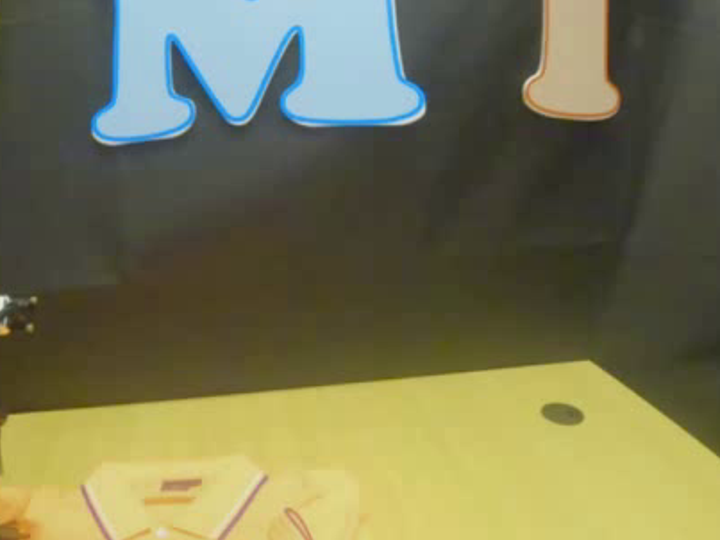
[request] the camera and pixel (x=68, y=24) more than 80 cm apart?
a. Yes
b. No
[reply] b
